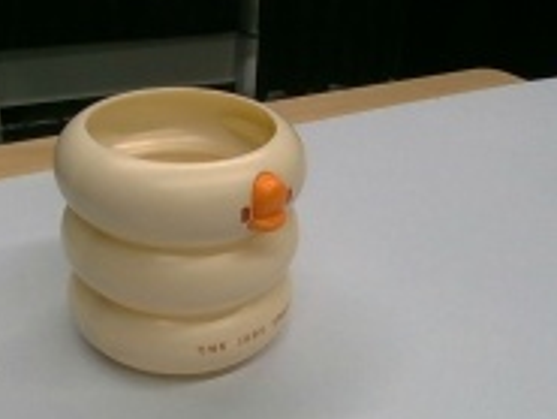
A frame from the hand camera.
Input: Is pixel (389, 411) or pixel (438, 52) the nearer one?
Output: Pixel (389, 411)
Input: depth of pixel (103, 58)
In centimetres, please.
Output: 173.3cm
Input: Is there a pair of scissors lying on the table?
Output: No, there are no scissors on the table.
Input: From where this photo was taken, how far away is pixel (501, 260)? In centimetres, please.
Output: 38.0cm
Input: What's the z-distance of the pot near (182, 230) from the camera? In centimetres, please.
Output: 23.4cm
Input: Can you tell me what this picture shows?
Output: A cream-colored, round container shaped like three stacked rings, with an orange beak-like piece on its side, stands on a pale tabletop against a dark background.
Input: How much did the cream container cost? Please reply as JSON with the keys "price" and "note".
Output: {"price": null, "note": "The price can't be told from the photo."}
